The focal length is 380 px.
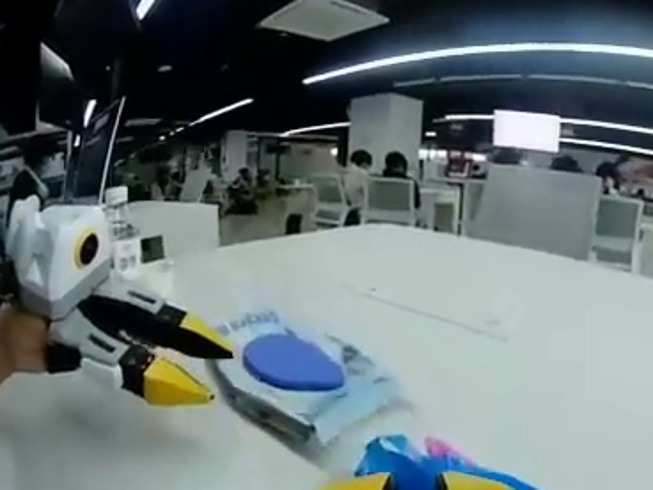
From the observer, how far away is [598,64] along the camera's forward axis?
11.435ft

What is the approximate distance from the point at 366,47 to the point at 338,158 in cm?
173.1

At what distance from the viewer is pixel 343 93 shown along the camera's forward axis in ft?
17.68

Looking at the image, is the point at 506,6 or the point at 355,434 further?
the point at 506,6

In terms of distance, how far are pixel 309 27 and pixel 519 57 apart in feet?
8.66

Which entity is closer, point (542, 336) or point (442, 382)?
point (442, 382)

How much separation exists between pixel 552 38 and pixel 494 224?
3.31 m

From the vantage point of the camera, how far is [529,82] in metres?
4.35

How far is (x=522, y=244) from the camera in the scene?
1.21 meters

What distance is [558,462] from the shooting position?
0.611 ft

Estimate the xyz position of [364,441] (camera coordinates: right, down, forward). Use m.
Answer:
(0.023, 0.135, 0.235)

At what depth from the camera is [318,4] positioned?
9.373ft

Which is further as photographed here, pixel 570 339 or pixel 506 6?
pixel 506 6

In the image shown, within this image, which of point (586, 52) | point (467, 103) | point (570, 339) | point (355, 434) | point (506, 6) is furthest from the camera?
point (467, 103)

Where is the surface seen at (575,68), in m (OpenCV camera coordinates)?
(3.038, -2.520, 3.790)

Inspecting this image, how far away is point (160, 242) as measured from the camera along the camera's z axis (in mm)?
2116

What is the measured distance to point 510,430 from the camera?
0.23 metres

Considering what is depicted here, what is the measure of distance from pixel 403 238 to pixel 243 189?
4821mm

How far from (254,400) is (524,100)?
568.4 centimetres

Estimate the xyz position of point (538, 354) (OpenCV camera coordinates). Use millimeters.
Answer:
(222, 112, 341)

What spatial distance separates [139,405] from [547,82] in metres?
5.58

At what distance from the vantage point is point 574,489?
15.9 cm

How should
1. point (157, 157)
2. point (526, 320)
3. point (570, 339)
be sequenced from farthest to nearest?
1. point (157, 157)
2. point (526, 320)
3. point (570, 339)
